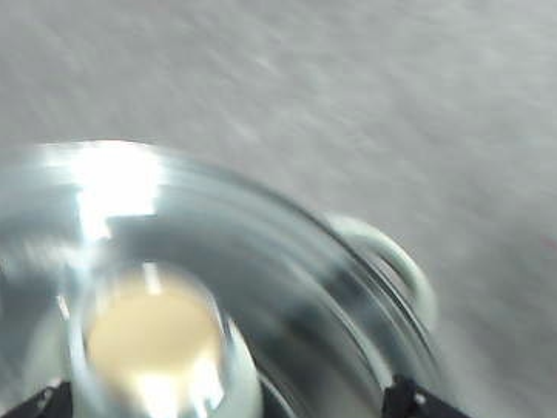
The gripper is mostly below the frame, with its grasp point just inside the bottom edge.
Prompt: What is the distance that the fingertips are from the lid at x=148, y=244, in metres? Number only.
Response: 0.18

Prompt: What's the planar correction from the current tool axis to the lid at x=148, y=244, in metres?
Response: left: 0.04, down: 0.03

